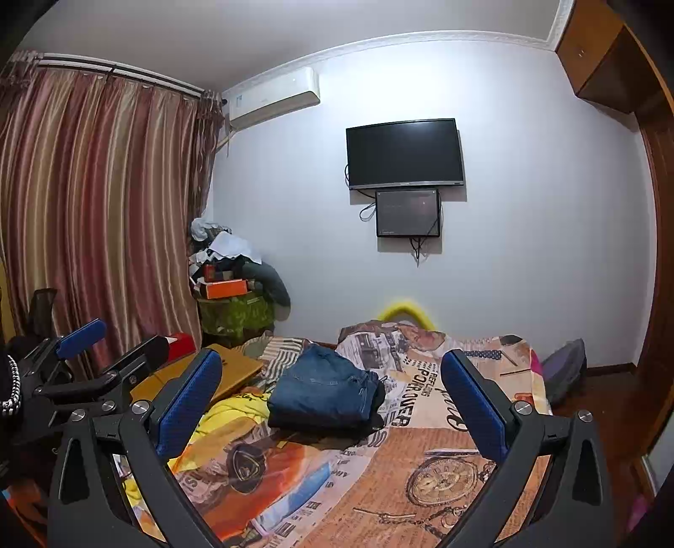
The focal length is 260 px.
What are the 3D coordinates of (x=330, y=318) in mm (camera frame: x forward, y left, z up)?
(1869, -18, -280)

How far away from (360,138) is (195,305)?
165.8 cm

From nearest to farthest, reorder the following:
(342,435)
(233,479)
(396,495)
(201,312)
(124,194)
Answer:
(396,495) → (233,479) → (342,435) → (124,194) → (201,312)

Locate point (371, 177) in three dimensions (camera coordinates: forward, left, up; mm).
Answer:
(1518, -267, 637)

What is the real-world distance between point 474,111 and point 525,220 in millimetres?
768

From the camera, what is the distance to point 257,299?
1.82 metres

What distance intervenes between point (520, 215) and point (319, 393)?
1.51m

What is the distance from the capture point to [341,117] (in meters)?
1.58

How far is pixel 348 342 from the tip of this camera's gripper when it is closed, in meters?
0.78

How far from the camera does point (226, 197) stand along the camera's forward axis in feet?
6.88

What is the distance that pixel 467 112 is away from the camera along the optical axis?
4.056 feet

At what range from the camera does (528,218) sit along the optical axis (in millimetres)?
1211

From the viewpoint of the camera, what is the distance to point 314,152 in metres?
1.71

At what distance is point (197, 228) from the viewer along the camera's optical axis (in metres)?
1.93

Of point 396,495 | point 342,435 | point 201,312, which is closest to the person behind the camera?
point 396,495

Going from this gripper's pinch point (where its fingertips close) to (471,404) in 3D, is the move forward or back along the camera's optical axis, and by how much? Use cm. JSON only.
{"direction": "back", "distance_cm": 3.6}

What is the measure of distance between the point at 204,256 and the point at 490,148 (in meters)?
2.15

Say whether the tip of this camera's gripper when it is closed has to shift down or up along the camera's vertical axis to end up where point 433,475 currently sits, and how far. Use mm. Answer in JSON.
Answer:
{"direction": "down", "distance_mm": 307}

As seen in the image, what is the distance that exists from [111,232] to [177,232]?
54.1 cm

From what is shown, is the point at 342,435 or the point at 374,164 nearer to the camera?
the point at 342,435

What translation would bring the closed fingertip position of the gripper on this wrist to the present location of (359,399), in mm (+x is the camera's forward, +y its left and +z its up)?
(377, -66, -217)

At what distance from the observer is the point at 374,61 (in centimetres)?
138.7

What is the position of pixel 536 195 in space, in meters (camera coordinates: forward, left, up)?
(1.158, -1.279, 0.515)

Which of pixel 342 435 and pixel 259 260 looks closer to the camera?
pixel 342 435

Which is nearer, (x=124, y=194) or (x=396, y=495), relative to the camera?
(x=396, y=495)

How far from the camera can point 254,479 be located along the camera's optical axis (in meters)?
0.41

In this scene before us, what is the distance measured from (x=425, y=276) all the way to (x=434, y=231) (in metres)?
0.30
